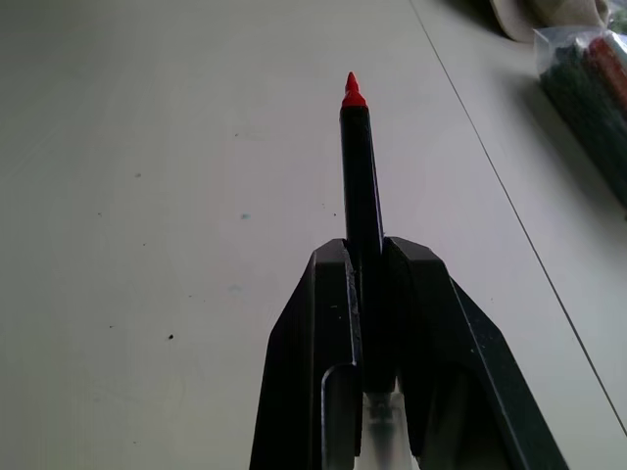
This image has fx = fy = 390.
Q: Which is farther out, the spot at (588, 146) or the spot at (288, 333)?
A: spot at (588, 146)
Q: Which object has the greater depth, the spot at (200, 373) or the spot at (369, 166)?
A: spot at (200, 373)
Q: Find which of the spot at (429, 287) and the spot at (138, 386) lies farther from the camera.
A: spot at (138, 386)
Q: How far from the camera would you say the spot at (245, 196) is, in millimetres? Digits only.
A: 211
